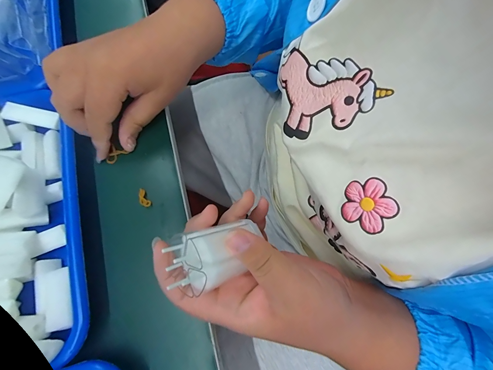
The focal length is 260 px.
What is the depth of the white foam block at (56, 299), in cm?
20.2
